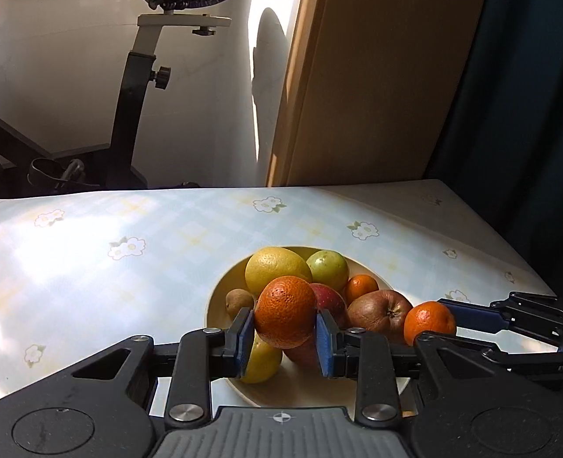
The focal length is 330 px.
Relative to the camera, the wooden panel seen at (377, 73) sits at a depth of 45.1 centimeters.
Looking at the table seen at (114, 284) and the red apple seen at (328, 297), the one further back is the table.
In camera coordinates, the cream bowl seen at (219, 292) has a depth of 29.2 centimeters.
